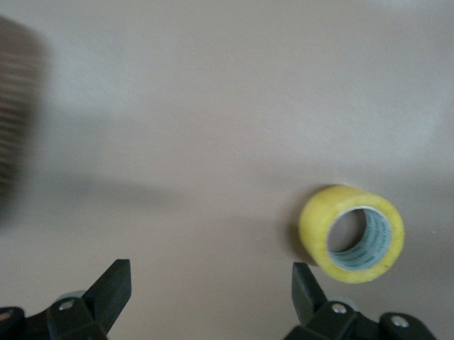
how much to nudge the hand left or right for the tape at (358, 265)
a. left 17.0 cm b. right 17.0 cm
b
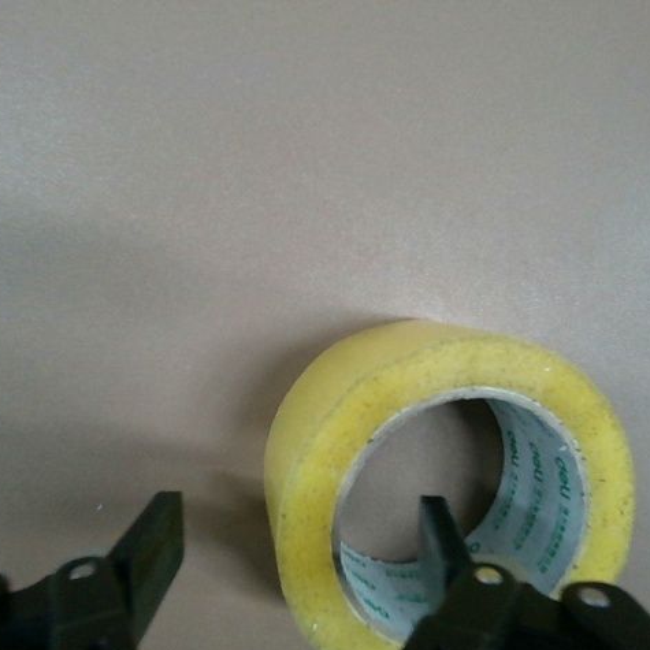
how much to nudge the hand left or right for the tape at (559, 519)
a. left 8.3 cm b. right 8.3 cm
b
